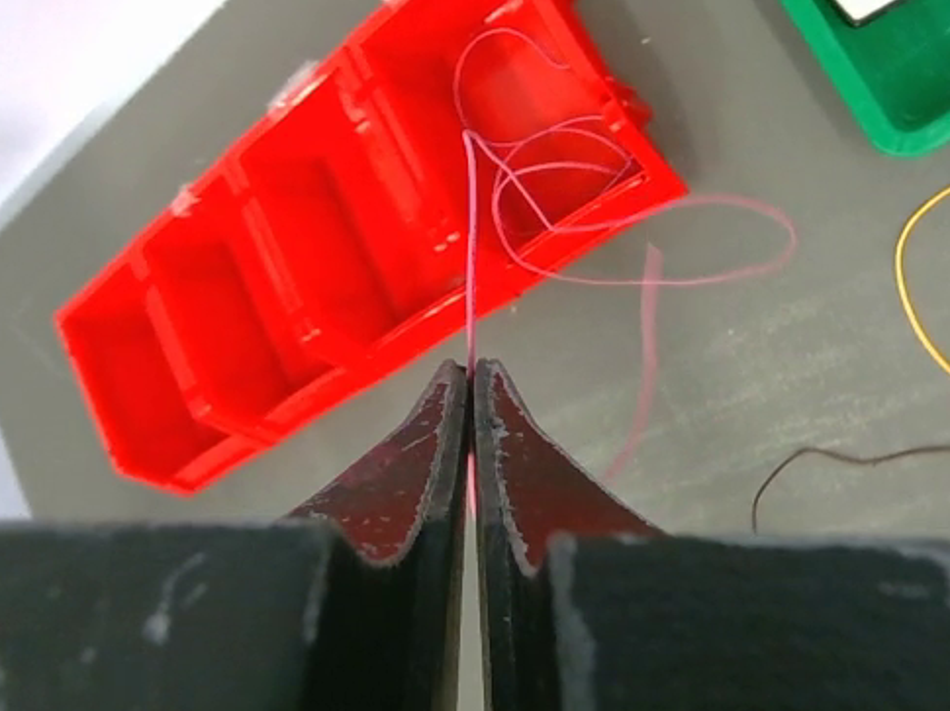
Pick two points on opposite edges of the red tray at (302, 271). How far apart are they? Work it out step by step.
Actual size ~ 18.2 cm
Edge pixels: (272, 109), (421, 351)
Size in pixels = sqrt((421 - 272)**2 + (351 - 109)**2) = 284 px
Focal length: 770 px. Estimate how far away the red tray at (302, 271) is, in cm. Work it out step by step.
Distance = focal length * actual size / size in pixels = 770 * 18.2 / 284 = 49.3 cm
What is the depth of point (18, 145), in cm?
72.8
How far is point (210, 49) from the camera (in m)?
0.62
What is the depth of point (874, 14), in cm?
36.8
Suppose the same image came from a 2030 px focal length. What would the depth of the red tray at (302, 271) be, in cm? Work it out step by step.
Distance = focal length * actual size / size in pixels = 2030 * 18.2 / 284 = 130.1 cm
